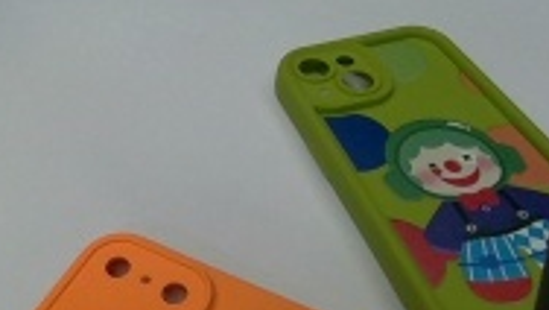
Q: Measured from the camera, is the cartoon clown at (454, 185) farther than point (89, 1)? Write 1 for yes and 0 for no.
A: 0
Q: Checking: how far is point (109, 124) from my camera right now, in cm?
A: 25.5 centimetres
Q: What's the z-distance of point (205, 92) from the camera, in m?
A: 0.271 metres
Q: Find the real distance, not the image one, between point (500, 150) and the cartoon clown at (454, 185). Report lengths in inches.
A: 1.0 inches
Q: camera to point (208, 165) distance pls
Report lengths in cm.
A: 24.0 centimetres
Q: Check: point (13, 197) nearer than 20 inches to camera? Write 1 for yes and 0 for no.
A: 1
